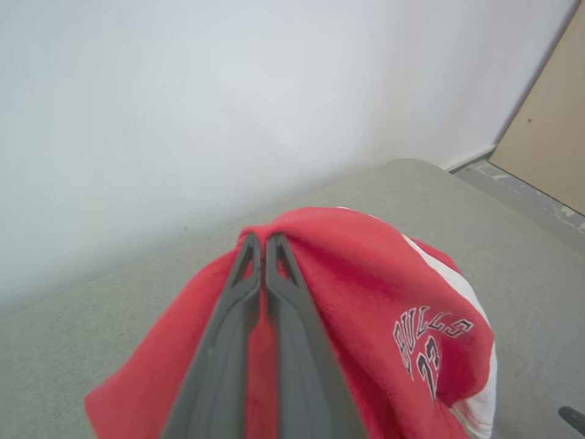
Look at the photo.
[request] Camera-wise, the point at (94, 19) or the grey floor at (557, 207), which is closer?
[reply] the point at (94, 19)
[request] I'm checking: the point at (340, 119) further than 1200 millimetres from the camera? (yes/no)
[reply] no
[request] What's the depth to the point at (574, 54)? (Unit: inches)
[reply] roughly 38.4 inches
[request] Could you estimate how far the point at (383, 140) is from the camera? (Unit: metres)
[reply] roughly 0.793 metres
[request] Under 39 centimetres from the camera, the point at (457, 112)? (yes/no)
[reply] no
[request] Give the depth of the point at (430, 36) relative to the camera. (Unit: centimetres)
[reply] roughly 66.2 centimetres
